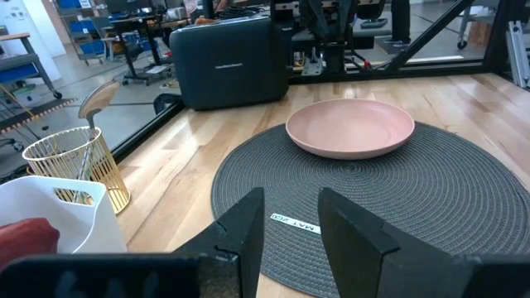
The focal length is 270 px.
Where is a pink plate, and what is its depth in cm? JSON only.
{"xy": [341, 128], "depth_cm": 45.3}
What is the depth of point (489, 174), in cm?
31.8
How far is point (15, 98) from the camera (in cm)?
350.2
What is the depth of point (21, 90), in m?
3.662
